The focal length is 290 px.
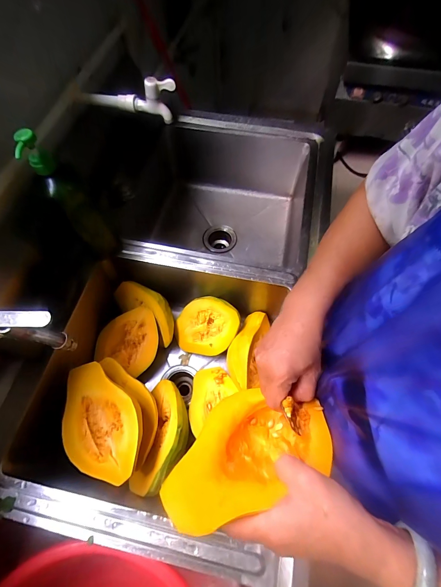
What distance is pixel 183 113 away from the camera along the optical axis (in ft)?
3.34

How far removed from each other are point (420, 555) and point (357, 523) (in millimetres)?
47

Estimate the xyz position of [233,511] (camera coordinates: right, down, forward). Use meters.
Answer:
(0.012, 0.194, 0.257)

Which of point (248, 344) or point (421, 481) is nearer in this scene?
point (421, 481)

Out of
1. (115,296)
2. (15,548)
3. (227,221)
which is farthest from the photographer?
(227,221)

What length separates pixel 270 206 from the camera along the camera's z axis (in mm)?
1133

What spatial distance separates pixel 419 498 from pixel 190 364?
0.65 m

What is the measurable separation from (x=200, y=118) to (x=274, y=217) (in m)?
0.43

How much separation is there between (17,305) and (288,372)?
58.8 centimetres

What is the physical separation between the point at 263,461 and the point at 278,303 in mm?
435

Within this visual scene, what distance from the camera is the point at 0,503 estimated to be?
465 millimetres

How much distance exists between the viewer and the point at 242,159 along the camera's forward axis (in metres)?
1.06

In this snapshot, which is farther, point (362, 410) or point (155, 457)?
point (155, 457)

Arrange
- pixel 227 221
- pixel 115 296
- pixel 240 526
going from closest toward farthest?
pixel 240 526 < pixel 115 296 < pixel 227 221

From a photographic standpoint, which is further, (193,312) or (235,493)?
(193,312)

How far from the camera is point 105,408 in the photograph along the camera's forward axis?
23.32 inches

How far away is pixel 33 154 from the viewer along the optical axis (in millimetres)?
473

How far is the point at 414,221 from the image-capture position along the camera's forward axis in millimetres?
279

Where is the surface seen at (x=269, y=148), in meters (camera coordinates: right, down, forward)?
(0.176, -0.521, 1.039)

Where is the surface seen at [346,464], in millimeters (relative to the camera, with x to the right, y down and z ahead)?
(128, 174, 295)

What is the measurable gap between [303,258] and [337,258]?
33.2cm

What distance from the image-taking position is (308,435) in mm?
346

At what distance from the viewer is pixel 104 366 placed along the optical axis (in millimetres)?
667
